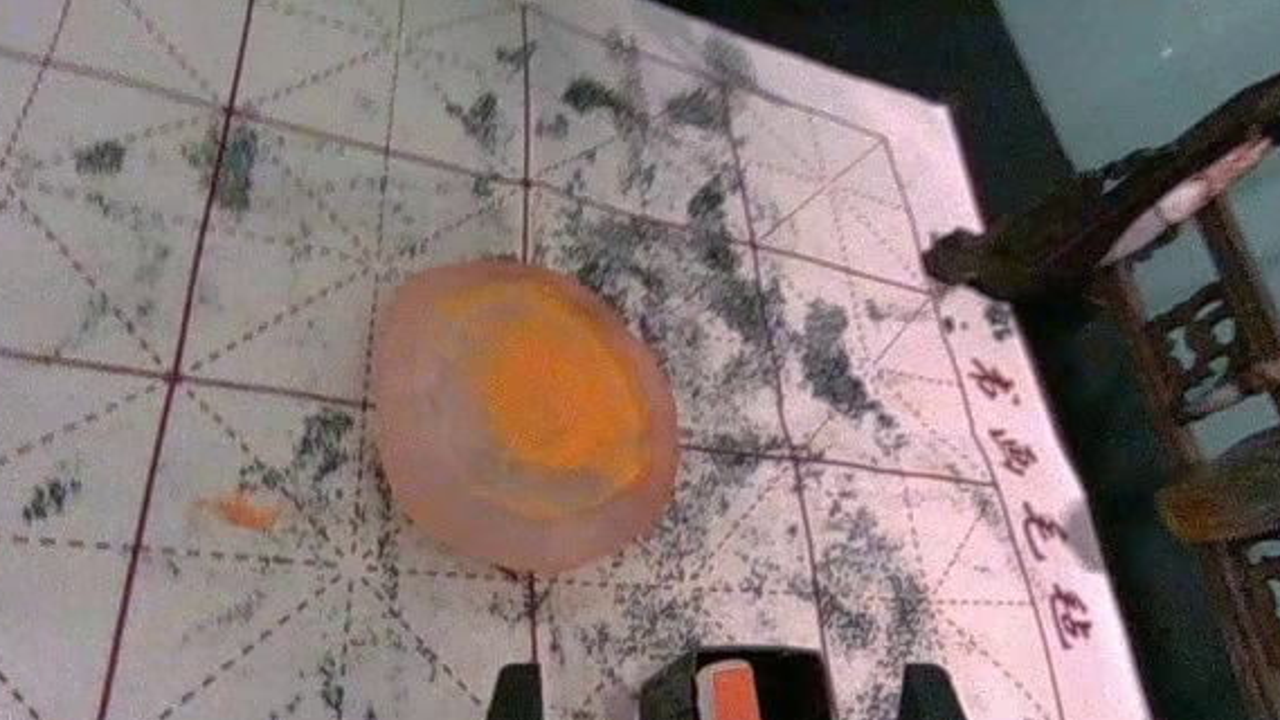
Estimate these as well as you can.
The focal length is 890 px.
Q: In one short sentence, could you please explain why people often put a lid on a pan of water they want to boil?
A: A lid keeps the heat in, so the water boils sooner.
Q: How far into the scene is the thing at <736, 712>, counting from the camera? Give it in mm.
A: 182 mm
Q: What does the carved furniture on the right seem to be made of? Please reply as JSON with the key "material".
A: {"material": "wood"}
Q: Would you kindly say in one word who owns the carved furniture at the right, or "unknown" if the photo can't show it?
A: Unknown
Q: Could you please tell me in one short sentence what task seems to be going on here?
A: The gripper seems to be approaching a round object on a stained, gridded mat, perhaps to pick it up.
